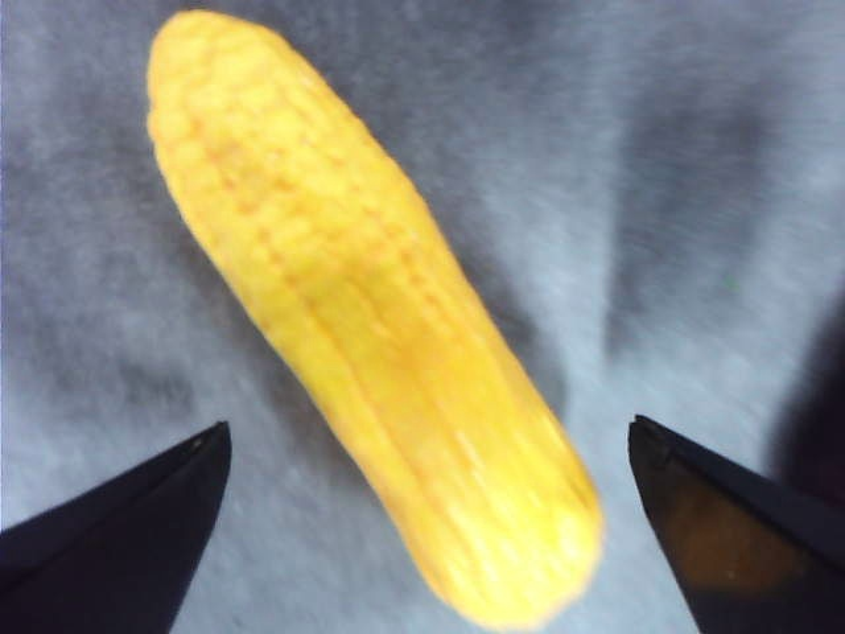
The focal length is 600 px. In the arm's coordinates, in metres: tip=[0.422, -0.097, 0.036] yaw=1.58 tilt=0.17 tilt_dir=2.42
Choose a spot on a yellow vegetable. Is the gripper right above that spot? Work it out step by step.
Yellow vegetable: pixel (324, 238)
Spot straight below the gripper: (421, 399)
Offset right in the image ≈ -0.020 m
Offset up in the image ≈ 0.047 m
Image right, in the arm's axes = (cos(yaw), sin(yaw)) = (cos(1.58), sin(1.58)) = (-0.009, 1.000)
Image up, in the arm's axes = (-sin(yaw), cos(yaw)) = (-1.000, -0.009)
Move = offset right · image right + offset up · image up = -0.020 · (-0.009, 1.000) + 0.047 · (-1.000, -0.009) = (-0.047, -0.020) m
New position = tip + move = (0.422, -0.097) + (-0.047, -0.020) = (0.375, -0.117) m
Distance to move = √((-0.047)² + (-0.020)²) = 0.051 m
Lined up (within 0.02 m)? 0.051 ≥ 0.02, so no
